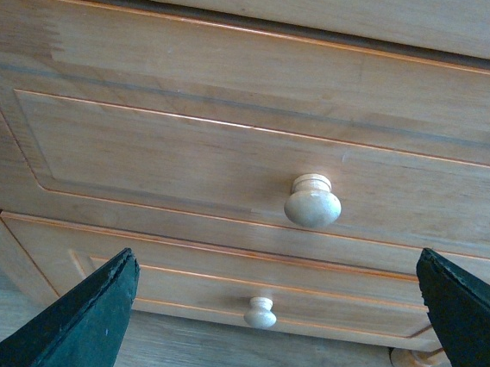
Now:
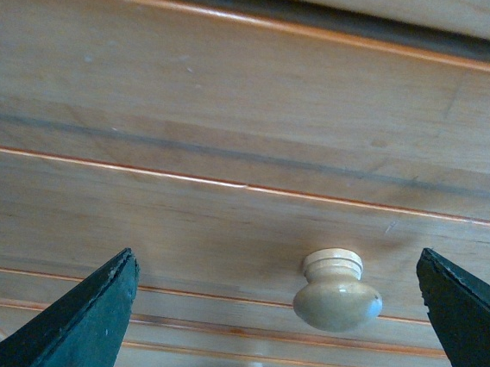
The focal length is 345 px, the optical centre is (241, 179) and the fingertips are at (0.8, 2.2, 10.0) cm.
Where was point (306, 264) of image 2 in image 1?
[293, 185]
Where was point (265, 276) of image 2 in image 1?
[268, 198]
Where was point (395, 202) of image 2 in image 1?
[345, 138]
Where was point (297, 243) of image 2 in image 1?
[286, 169]
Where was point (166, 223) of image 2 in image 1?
[203, 155]
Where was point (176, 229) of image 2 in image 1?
[210, 159]
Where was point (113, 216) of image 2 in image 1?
[171, 150]
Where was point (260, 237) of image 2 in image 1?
[263, 165]
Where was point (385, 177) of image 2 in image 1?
[334, 119]
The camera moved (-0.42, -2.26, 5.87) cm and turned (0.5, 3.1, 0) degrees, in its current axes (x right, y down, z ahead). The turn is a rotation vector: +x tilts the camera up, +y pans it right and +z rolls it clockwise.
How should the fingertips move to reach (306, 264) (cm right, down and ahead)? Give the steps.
In image 1: (293, 185)
Lens distortion: small
With the camera's turn undone = (293, 185) rotated by (-0.5, -3.1, 0) degrees = (274, 188)
Shift in y = 188 - 264 = -76 px
Pixels from centre = 188 - 179 = 9 px
Depth = (focal length · move down - pixels from centre · move ahead) / shift = (345 · (-2.26) - 9 · 5.87) / (-76) = (-779.7 - 52.83) / (-76) = -832.53 / (-76) = 11.0 cm
Right of the camera = (x - centre x) · depth / focal length = (306 - 241) · 11.0 / 345 = 2.1 cm
Down from the camera = (y - centre y) · depth / focal length = (264 - 179) · 11.0 / 345 = 2.7 cm
From the fingertips = (right, down, depth) - fingertips = (2.1, 2.7, 11.0) - (0.8, 2.2, 10.0) = (1.3, 0.5, 1.0) cm
Between the fingers? maybe
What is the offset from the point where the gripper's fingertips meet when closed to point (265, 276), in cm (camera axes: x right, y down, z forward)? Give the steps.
In image 1: (268, 198)
Lens distortion: small
With the camera's turn undone = (268, 198) rotated by (-0.5, -3.1, 0) degrees = (249, 201)
Shift in y = 201 - 276 = -75 px
Pixels from centre = 201 - 179 = 22 px
Depth = (focal length · move down - pixels from centre · move ahead) / shift = (345 · (-2.26) - 22 · 5.87) / (-75) = (-779.7 - 129.14) / (-75) = -908.84 / (-75) = 12.1 cm
Right of the camera = (x - centre x) · depth / focal length = (265 - 241) · 12.1 / 345 = 0.8 cm
Down from the camera = (y - centre y) · depth / focal length = (276 - 179) · 12.1 / 345 = 3.4 cm
From the fingertips = (right, down, depth) - fingertips = (0.8, 3.4, 12.1) - (0.8, 2.2, 10.0) = (0.0, 1.2, 2.1) cm
Between the fingers? no
